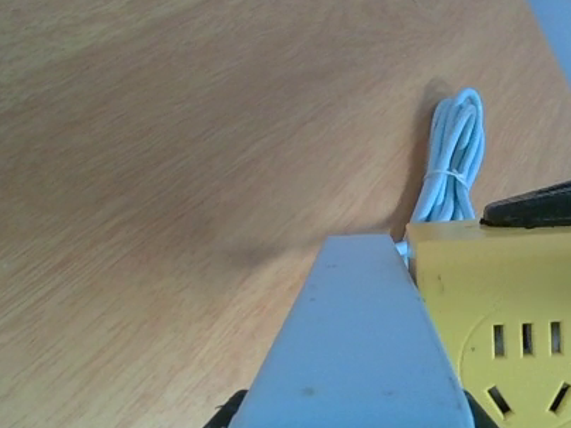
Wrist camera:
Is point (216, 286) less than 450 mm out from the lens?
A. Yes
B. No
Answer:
A
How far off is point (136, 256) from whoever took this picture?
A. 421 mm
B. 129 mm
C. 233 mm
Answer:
C
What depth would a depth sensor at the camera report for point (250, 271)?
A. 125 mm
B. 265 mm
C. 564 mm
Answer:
B
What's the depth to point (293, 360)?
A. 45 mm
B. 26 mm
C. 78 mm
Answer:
C
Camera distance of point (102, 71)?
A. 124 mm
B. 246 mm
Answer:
B
